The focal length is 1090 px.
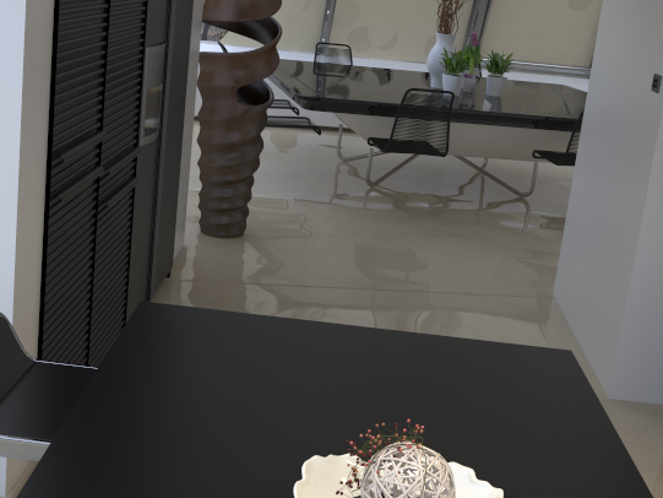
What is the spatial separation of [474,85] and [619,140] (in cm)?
392

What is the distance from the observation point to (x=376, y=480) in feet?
5.20

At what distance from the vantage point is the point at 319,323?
2514 mm

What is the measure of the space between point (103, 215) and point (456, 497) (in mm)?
2520

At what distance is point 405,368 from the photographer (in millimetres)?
2293

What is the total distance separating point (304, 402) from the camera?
6.75 feet

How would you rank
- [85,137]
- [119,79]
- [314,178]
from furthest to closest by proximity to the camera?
[314,178] → [119,79] → [85,137]

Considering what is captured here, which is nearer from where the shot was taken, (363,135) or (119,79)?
(119,79)

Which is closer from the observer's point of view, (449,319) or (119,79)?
(119,79)

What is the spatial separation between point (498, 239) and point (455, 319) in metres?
1.87

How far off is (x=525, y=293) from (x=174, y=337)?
399 centimetres

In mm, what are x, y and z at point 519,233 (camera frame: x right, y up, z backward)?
(1281, 105, -7452)

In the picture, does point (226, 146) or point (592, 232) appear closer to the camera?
point (592, 232)

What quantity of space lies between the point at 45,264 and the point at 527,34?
29.5ft

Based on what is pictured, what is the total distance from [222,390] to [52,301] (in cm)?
148

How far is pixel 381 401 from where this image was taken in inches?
82.9

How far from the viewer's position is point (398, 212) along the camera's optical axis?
7.67m

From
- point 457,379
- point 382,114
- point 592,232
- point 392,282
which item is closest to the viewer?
point 457,379

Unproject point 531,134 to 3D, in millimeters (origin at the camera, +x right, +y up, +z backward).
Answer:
(1490, 856, -8125)

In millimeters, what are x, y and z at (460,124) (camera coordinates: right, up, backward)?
(941, 910, -7955)

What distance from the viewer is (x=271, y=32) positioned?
20.9ft

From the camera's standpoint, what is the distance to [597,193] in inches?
208

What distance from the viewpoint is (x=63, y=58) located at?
126 inches
